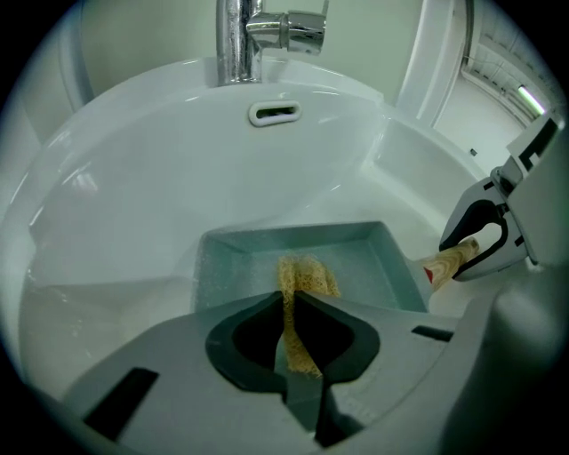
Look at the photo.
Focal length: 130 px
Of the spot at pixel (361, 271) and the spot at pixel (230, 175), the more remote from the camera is the spot at pixel (361, 271).
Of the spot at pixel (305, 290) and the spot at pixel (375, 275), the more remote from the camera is the spot at pixel (375, 275).
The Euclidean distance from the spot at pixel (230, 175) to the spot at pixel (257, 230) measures 53 millimeters.
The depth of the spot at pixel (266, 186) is 130 millimeters.
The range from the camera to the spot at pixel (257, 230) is 120 millimeters.
